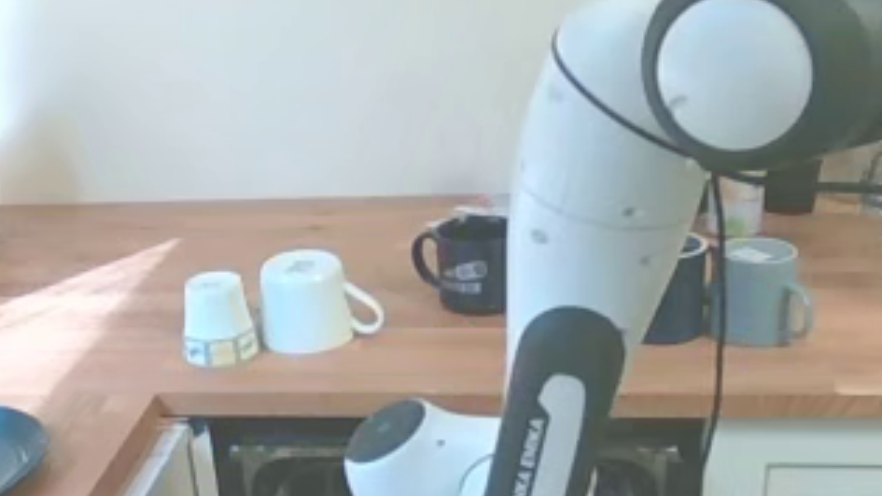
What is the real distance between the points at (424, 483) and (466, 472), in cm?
3.4
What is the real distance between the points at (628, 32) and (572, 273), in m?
0.139
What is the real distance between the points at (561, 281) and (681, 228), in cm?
7.9
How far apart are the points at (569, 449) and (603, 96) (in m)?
0.211
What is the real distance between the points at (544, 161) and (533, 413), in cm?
15.0
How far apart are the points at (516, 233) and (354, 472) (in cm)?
23.0
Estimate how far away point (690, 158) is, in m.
0.621
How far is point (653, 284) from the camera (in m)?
0.660
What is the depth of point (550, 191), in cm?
65.1
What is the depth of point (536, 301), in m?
0.663
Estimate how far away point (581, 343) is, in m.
0.647
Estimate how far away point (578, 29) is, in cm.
62.6
